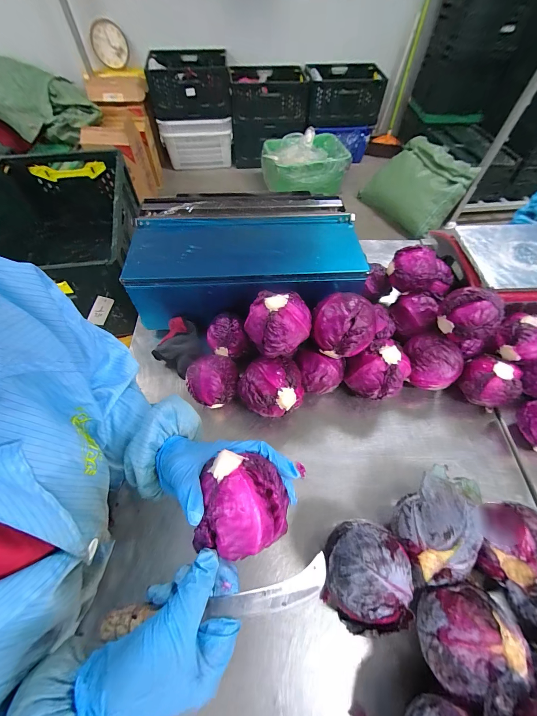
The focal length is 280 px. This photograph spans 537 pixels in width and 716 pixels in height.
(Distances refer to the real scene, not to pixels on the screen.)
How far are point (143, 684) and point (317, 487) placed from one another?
380 mm

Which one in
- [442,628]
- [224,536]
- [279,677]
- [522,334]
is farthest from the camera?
[522,334]

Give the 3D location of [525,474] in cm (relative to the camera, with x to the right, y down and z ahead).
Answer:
(49.1, 22.3, 54.2)

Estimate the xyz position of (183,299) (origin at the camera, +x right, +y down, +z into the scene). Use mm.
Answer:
(-182, -126, 609)

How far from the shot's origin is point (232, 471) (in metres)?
0.255

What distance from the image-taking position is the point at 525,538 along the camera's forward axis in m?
0.396

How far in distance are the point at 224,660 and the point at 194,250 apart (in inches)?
24.55

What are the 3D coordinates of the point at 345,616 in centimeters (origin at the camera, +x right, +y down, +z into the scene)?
(10.9, 36.7, 40.3)

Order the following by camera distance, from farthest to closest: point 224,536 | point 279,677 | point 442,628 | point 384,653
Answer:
point 384,653
point 279,677
point 442,628
point 224,536

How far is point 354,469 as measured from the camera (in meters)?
0.549

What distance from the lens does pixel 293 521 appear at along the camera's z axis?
19.93 inches

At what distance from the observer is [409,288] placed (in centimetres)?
65.3

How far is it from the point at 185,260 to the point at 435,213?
2.292 meters

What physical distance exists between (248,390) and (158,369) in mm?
258

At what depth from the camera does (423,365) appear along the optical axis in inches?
22.27

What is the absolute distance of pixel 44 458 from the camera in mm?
243

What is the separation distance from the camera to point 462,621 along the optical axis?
0.356 meters

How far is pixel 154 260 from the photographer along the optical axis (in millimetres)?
594

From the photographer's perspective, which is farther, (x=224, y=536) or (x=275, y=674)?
(x=275, y=674)

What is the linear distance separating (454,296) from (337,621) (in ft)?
1.926

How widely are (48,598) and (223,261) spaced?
1.806 ft

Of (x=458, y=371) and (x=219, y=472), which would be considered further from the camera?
(x=458, y=371)

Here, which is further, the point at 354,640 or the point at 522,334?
the point at 522,334
